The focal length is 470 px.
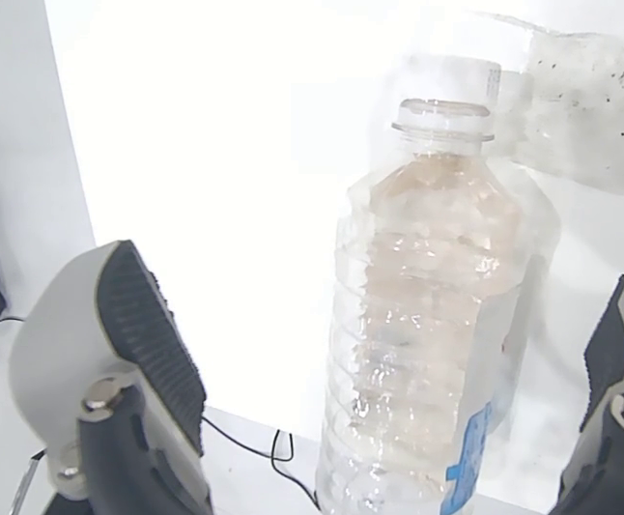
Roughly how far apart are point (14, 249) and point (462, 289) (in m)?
1.699

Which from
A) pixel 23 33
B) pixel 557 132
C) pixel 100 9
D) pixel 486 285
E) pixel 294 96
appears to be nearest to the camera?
pixel 557 132

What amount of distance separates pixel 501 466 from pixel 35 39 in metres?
1.453

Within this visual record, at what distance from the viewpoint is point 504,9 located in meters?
0.145

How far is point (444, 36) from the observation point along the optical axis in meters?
0.159

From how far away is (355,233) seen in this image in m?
0.194

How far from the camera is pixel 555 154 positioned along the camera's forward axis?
5.91 inches

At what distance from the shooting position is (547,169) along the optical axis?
154mm

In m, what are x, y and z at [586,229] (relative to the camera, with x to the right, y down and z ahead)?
(0.097, -0.010, 0.152)

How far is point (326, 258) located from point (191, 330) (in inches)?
4.38

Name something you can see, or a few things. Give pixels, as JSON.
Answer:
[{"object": "water bottle", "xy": [427, 322]}]

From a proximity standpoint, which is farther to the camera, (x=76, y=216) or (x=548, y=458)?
(x=76, y=216)

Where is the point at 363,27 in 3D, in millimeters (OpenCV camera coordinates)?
(19, -88, 174)

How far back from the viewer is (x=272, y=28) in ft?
0.640

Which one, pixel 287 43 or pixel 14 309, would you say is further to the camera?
pixel 14 309

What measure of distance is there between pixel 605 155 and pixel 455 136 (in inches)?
2.07

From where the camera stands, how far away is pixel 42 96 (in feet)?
4.211

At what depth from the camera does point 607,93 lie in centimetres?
13.6
